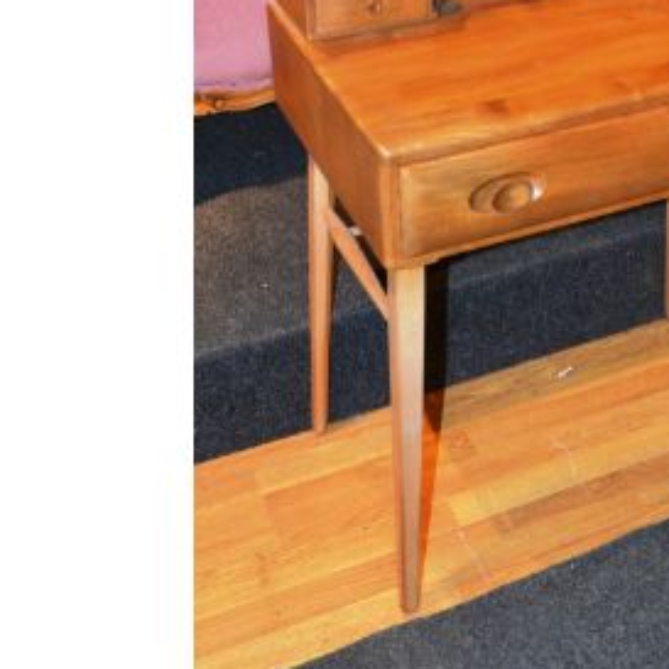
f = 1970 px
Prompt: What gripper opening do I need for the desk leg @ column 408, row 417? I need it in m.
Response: About 0.04 m

